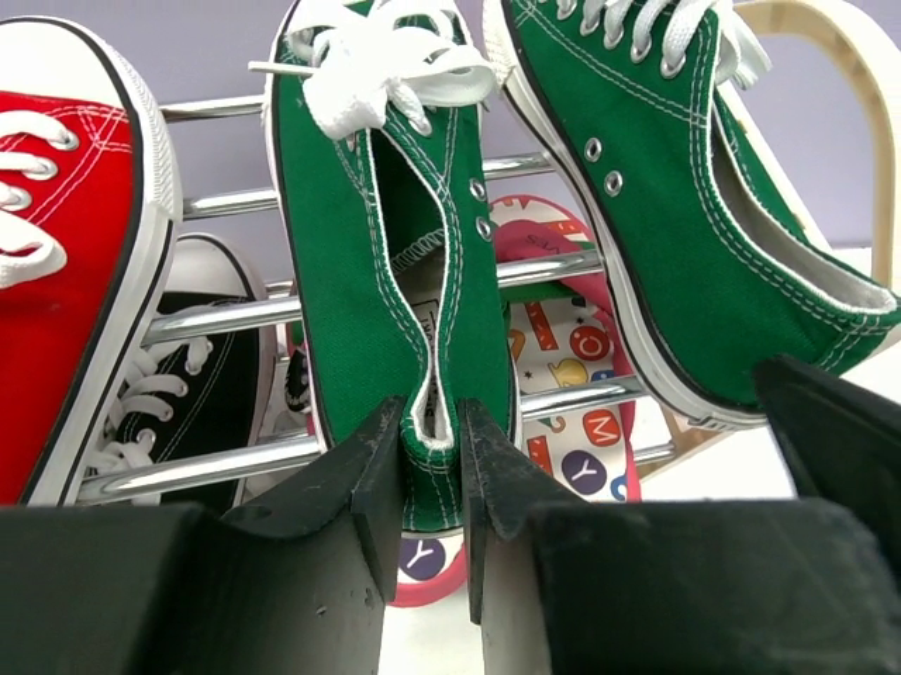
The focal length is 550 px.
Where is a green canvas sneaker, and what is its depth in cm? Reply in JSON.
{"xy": [376, 85], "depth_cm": 15.2}
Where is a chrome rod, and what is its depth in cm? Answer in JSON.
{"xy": [276, 310], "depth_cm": 21.4}
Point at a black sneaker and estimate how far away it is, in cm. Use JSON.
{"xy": [194, 394], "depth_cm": 30.9}
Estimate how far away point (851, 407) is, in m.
0.12
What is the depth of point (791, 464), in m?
0.14
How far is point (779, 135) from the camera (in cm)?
50.8
